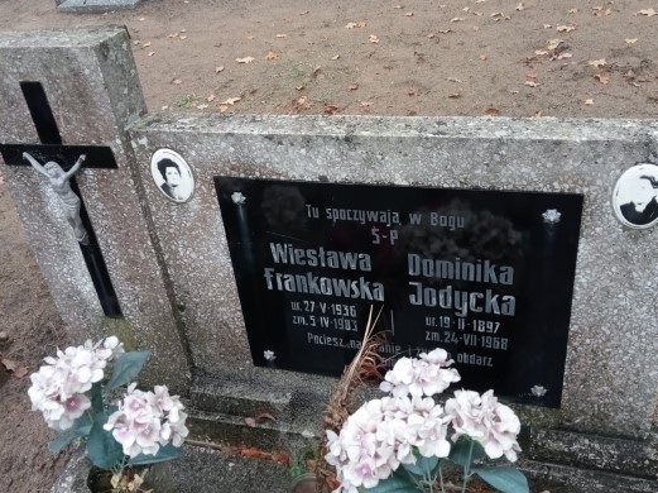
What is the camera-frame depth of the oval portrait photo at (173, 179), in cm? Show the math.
Edge pixels: (156, 150), (188, 200)
Physical size parallel to the image plane ≈ 11.3 cm
Apparent size = √((188 − 156)² + (200 − 150)²) = 59 px
Focal length ≈ 650 px
Distance = focal length × physical size ÷ apparent size = 650 × 11.3 ÷ 59 = 124.5 cm
